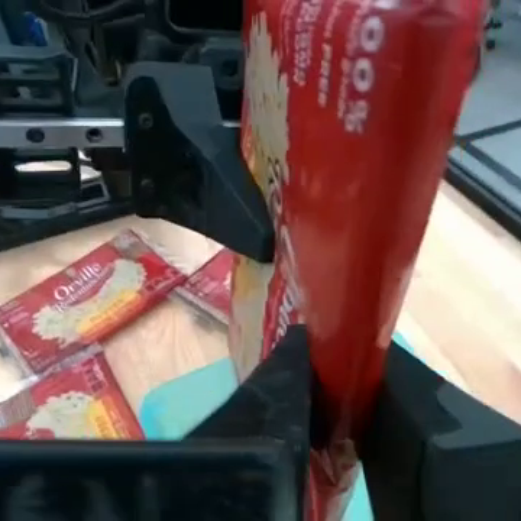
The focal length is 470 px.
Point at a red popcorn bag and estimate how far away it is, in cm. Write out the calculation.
Location: (74, 310)
Edges: (8, 350), (161, 257)
Size in pixels = sqrt((161 - 8)^2 + (350 - 257)^2) = 179 px
Real size ≈ 16.1 cm
Depth = focal length * real size / size in pixels = 470 * 16.1 / 179 = 42.3 cm
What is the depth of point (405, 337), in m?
0.415
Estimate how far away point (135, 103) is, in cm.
15.8
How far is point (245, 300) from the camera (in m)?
0.162
